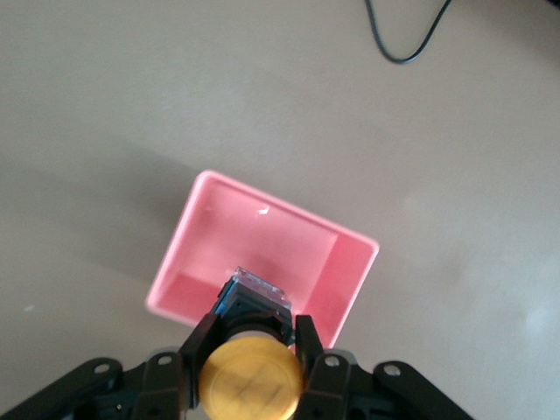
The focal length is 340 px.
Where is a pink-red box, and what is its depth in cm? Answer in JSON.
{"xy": [262, 237], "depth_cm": 31.3}
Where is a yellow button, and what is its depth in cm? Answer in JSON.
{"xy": [251, 377], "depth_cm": 12.1}
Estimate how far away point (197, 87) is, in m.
0.288
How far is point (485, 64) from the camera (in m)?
0.320
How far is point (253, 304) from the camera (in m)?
0.158
